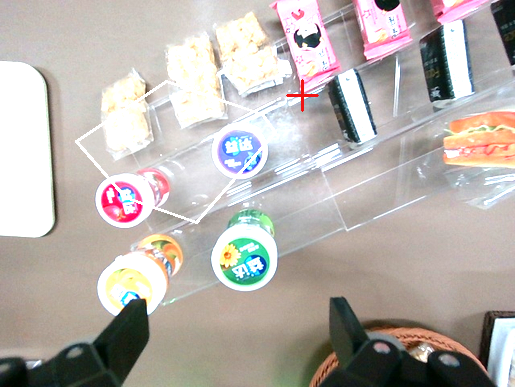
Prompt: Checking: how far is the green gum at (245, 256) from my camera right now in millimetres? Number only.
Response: 257

